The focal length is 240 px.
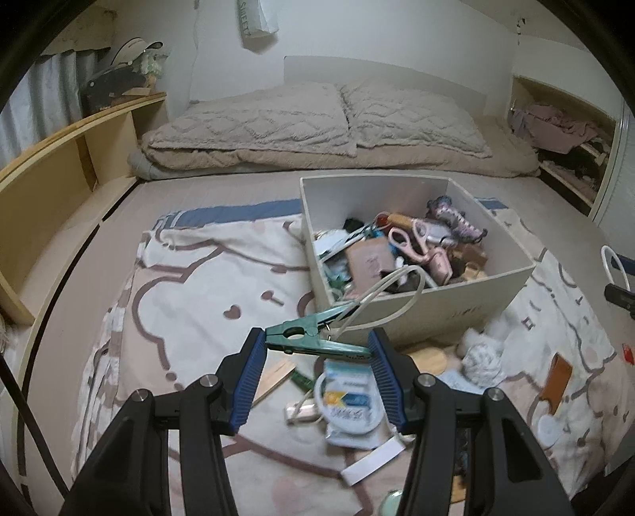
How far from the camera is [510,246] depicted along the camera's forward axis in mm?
286

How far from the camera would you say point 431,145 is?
0.77m

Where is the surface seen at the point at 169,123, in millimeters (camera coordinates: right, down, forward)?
(-511, -523, 623)

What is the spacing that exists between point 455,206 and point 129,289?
0.59 metres

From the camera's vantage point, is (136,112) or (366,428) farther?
(136,112)

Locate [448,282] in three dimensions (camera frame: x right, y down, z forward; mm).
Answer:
(178, 14, 293)

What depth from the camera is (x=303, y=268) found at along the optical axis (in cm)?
39.5

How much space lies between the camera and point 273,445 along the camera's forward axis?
20.1 cm

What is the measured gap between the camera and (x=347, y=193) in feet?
1.36

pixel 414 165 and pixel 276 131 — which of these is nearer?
pixel 276 131

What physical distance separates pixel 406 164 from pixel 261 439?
0.88 metres

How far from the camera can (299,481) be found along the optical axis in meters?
0.17

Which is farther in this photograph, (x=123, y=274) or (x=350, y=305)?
(x=123, y=274)

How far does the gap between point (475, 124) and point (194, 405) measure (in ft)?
4.34

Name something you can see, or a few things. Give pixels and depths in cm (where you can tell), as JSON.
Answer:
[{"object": "white-and-blue packet", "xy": [351, 401], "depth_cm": 22.0}, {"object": "green clamp", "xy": [313, 335], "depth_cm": 11.3}, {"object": "flat wooden stick", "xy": [274, 377], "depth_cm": 25.3}, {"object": "white box", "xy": [432, 306], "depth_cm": 23.2}, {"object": "brown wallet", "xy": [557, 383]}, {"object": "crumpled white wad", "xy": [482, 359], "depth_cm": 21.8}]

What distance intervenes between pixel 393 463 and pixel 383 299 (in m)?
0.17

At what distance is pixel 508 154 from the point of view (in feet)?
2.70

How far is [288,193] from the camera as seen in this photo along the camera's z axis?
23.85 inches
